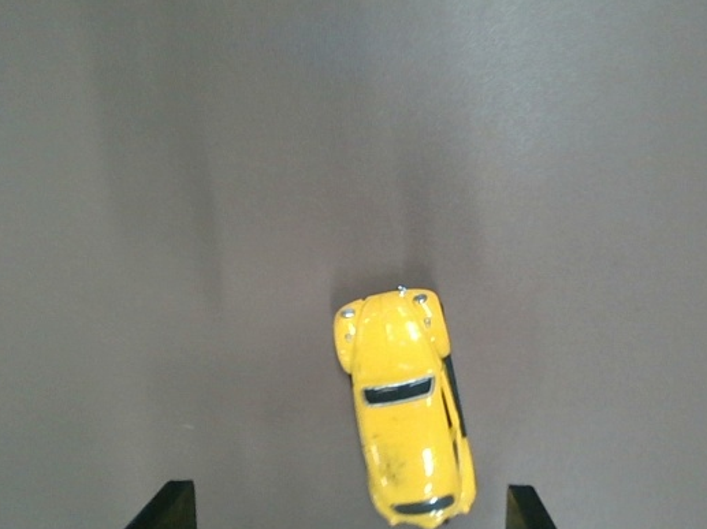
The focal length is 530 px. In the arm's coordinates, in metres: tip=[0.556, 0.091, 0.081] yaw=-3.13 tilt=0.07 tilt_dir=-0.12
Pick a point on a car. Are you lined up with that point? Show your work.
Car: at (406, 405)
Where the gripper would land: (370, 440)
Error right in the image ≈ 0.014 m
Error up in the image ≈ 0.015 m
Image right, in the arm's axes = (cos(yaw), sin(yaw)) = (cos(-3.13), sin(-3.13)) = (-1.000, -0.012)
Image up, in the arm's axes = (-sin(yaw), cos(yaw)) = (0.012, -1.000)
Move = error right × image right + error up × image up = 0.014 × (-1.000, -0.012) + 0.015 × (0.012, -1.000) = (-0.014, -0.015) m
New position = tip + move = (0.556, 0.091) + (-0.014, -0.015) = (0.542, 0.076) m
Length of the move = √((-0.014)² + (-0.015)²) = 0.021 m
Lined up (within 0.02 m)? 0.021 ≥ 0.02, so no
